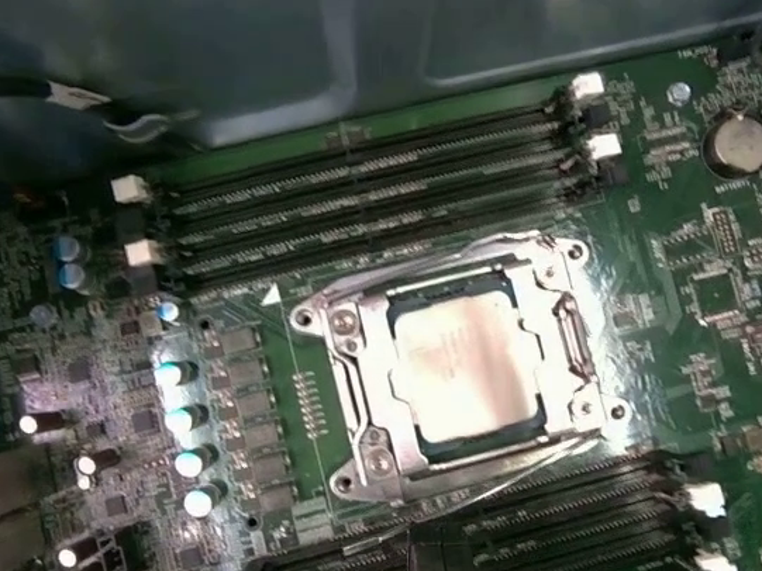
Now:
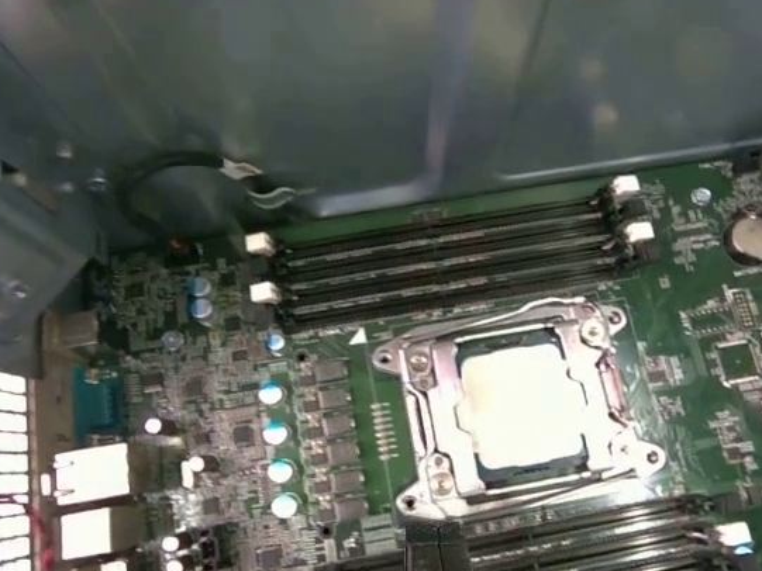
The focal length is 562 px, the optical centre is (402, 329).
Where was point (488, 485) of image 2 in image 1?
[432, 460]
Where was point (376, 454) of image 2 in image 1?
[303, 432]
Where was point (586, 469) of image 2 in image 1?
[544, 432]
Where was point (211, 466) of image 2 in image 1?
[110, 461]
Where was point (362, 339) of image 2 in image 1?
[276, 298]
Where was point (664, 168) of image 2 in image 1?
[635, 59]
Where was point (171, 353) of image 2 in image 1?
[45, 331]
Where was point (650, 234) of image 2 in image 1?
[616, 148]
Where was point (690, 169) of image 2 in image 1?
[667, 59]
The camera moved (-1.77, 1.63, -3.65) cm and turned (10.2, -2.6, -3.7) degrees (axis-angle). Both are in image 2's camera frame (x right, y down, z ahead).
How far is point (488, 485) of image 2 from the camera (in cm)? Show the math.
Match in image 1: (432, 460)
Lens distortion: small
Without the rotation = (432, 460) rotated by (-10.2, 2.6, 3.7) degrees = (448, 575)
Disparity in y = 575 − 485 = 90 px
Pixels from centre = 575 − 329 = 246 px
Depth = (focal length × move down − pixels from centre × move ahead) ÷ disparity = (562 × 1.63 − 246 × (-3.65)) ÷ 90 = (916.06 − (-897.9)) ÷ 90 = 1813.96 ÷ 90 = 20.2 cm
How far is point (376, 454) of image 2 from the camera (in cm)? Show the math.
Match in image 1: (303, 432)
Lens distortion: small
Without the rotation = (303, 432) rotated by (-10.2, 2.6, 3.7) degrees = (315, 533)
Disparity in y = 533 − 454 = 79 px
Pixels from centre = 533 − 329 = 204 px
Depth = (focal length × move down − pixels from centre × move ahead) ÷ disparity = (562 × 1.63 − 204 × (-3.65)) ÷ 79 = (916.06 − (-744.6)) ÷ 79 = 1660.66 ÷ 79 = 21.0 cm
